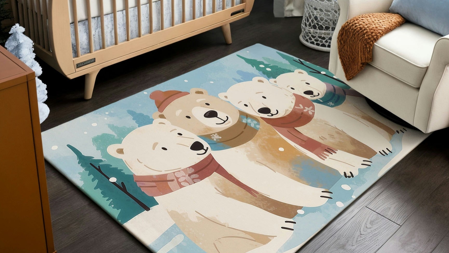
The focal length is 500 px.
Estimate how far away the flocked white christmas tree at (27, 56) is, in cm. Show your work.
Opposite edges: (11, 27), (49, 110)
True span ≈ 35.1 cm
Span in the image = √((49 - 11)² + (110 - 27)²) = 91 px
Depth = focal length · true span / span in the image = 500 · 35.1 / 91 = 192.9 cm
